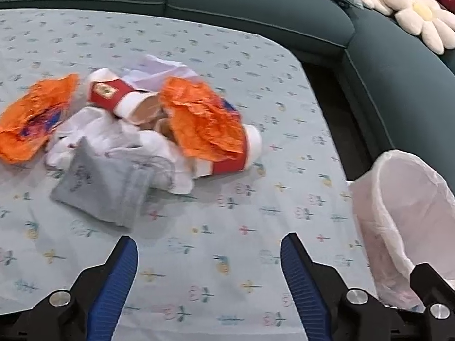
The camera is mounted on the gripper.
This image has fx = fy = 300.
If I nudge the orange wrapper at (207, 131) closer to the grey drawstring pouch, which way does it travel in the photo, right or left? Left
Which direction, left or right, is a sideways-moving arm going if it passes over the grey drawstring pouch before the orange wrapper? Right
